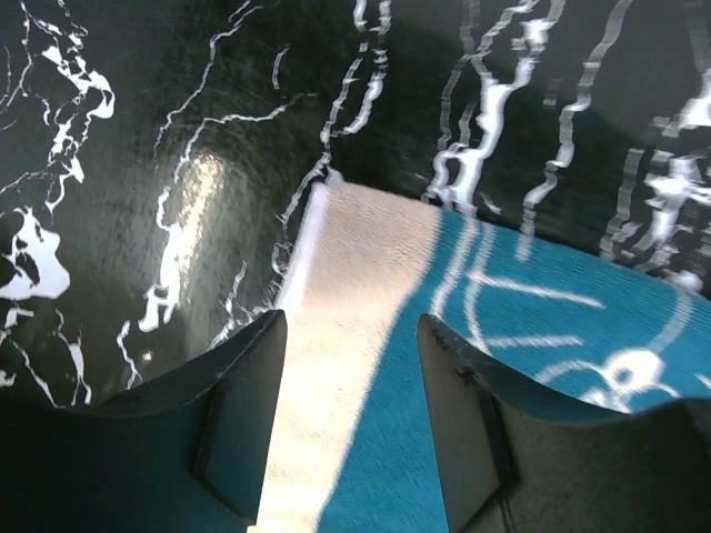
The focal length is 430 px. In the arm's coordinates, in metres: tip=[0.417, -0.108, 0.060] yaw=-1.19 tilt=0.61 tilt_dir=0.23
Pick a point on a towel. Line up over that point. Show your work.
Towel: pixel (611, 335)
Where the gripper would land: (341, 283)
Offset right in the picture ≈ 0.128 m
Offset up in the picture ≈ -0.024 m
Picture right, in the arm's axes = (cos(yaw), sin(yaw)) = (cos(-1.19), sin(-1.19)) = (0.372, -0.928)
Picture up, in the arm's axes = (-sin(yaw), cos(yaw)) = (0.928, 0.372)
Move = offset right × picture right + offset up × picture up = 0.128 × (0.372, -0.928) + (-0.024) × (0.928, 0.372) = (0.025, -0.128) m
New position = tip + move = (0.417, -0.108) + (0.025, -0.128) = (0.442, -0.236) m
Distance to move = √(0.025² + (-0.128)²) = 0.130 m
Lined up before moving (within 0.02 m)? 0.130 ≥ 0.02, so no
